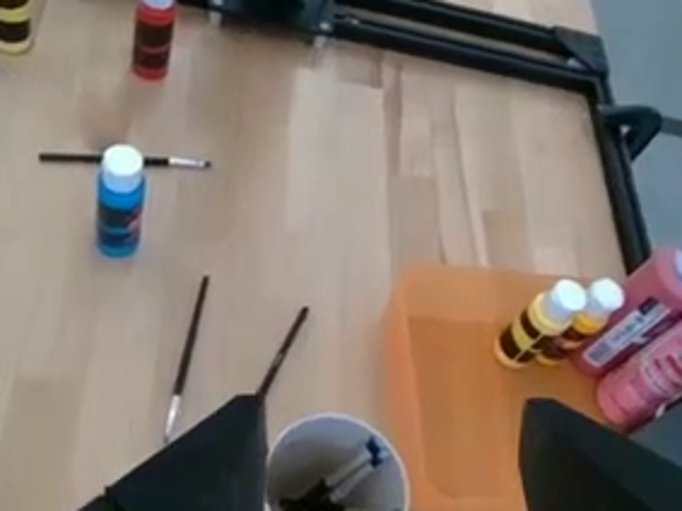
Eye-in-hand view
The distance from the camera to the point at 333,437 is 459 mm.
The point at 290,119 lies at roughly 741 mm from the camera.
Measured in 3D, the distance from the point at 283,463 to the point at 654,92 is 2285 mm.
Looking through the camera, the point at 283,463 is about 462 mm away.
